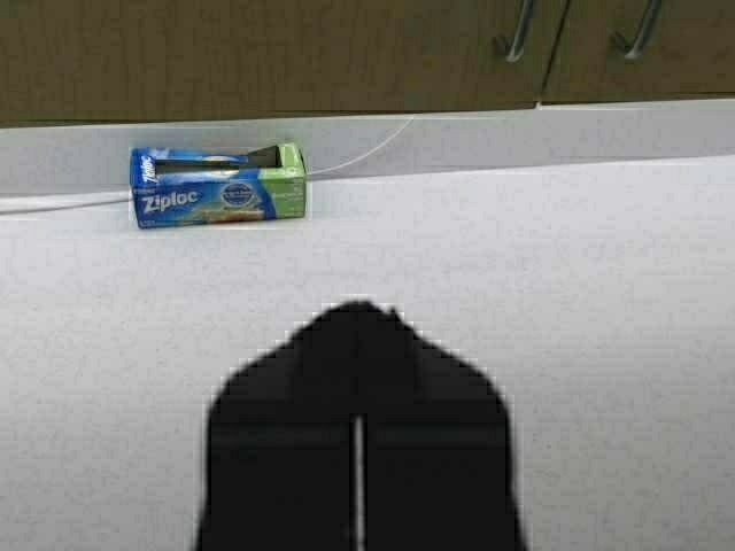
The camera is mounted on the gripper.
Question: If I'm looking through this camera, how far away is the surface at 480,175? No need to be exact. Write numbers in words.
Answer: Ninety-one centimetres

